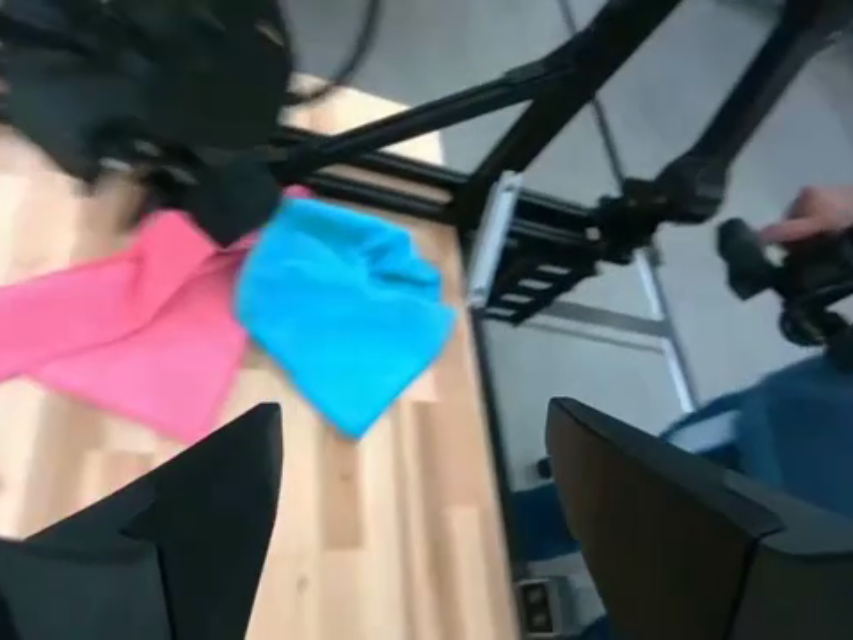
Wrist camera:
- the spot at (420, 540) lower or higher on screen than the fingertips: lower
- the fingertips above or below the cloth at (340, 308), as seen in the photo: below
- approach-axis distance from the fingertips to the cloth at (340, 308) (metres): 0.419
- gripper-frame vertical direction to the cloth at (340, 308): down
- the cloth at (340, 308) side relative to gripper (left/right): left
